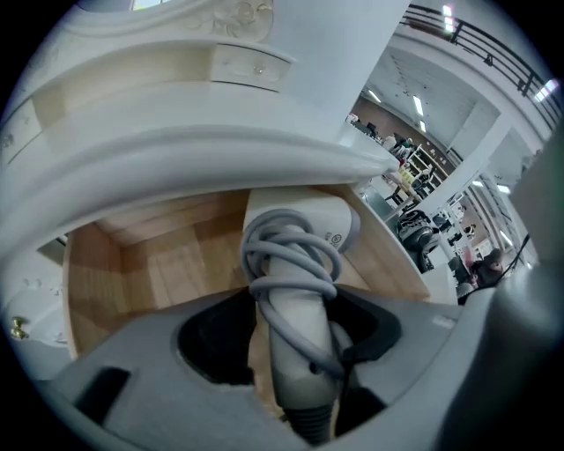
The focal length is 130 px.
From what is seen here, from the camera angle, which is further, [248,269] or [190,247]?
[190,247]

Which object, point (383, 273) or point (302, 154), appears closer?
point (302, 154)

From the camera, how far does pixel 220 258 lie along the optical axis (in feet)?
0.48

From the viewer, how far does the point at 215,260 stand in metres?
0.14

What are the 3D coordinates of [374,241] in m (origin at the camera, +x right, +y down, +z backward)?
(0.127, 0.025, -0.167)

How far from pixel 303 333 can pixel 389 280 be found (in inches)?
6.91

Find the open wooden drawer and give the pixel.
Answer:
[150,264]

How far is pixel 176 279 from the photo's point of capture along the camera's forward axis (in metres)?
0.12

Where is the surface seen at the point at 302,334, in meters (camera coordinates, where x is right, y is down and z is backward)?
(0.010, 0.060, -0.060)

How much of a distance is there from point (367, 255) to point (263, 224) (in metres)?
0.17

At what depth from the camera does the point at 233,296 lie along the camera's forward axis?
0.07 m

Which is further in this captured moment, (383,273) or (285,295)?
(383,273)

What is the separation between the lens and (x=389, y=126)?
3007 mm

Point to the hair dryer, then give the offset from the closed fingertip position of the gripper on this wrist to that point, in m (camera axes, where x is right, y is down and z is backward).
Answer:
[298, 264], offset (0.000, -0.029, 0.032)

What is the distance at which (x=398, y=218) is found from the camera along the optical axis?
169.9cm

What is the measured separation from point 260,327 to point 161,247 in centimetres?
14.6

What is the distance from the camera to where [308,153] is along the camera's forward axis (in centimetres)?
7.1

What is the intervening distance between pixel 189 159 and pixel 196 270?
0.13 m

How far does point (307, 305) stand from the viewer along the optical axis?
6.9 centimetres
